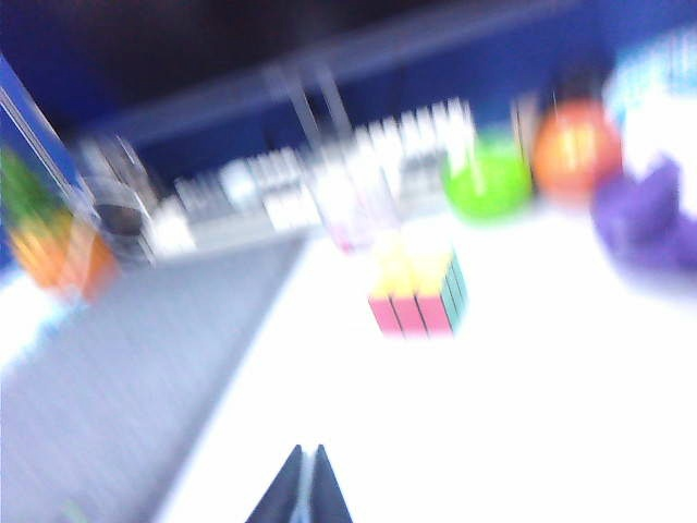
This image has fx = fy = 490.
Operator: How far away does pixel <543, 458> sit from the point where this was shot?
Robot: About 10.2 in
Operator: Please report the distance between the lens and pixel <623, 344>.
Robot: About 11.9 in
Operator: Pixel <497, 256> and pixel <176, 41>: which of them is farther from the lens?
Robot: Pixel <176, 41>
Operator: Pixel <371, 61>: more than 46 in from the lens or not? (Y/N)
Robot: N
